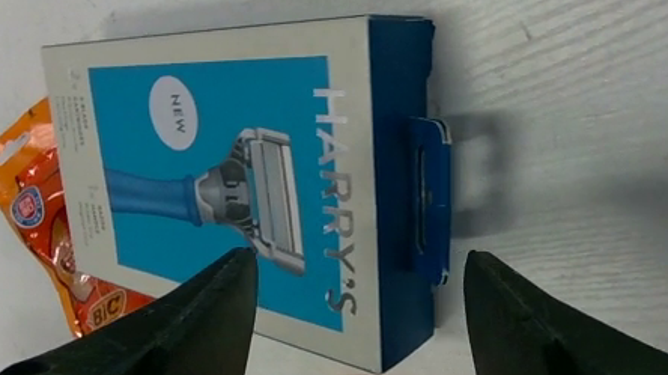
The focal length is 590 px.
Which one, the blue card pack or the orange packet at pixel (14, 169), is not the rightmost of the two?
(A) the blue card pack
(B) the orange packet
(B) the orange packet
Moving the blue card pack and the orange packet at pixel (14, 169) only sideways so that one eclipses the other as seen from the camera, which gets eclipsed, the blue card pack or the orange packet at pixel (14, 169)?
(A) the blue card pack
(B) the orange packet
(B) the orange packet
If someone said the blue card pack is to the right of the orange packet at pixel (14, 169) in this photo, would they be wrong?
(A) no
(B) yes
(A) no
